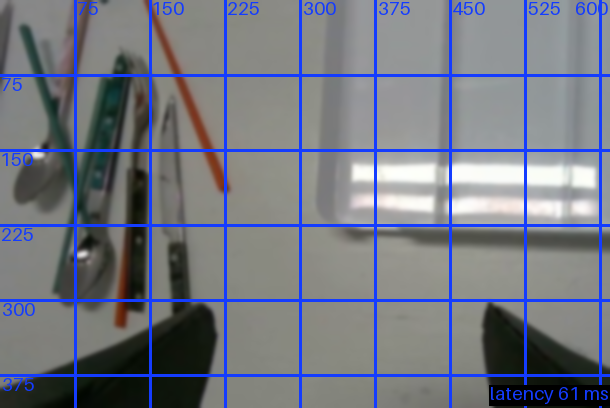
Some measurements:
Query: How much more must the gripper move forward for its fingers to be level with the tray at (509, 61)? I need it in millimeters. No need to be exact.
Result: 234
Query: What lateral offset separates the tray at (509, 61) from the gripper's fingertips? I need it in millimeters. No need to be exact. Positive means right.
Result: 99
